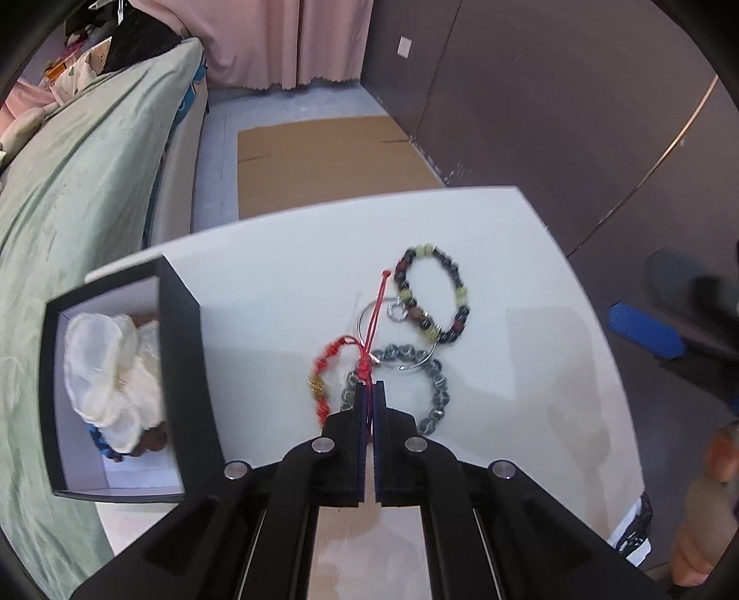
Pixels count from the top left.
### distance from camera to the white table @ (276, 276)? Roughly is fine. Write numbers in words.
eighteen centimetres

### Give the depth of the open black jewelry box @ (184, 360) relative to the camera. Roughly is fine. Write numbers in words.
twelve centimetres

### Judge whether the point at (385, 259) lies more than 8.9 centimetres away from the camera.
yep

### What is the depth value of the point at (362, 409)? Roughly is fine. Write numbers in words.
ten centimetres

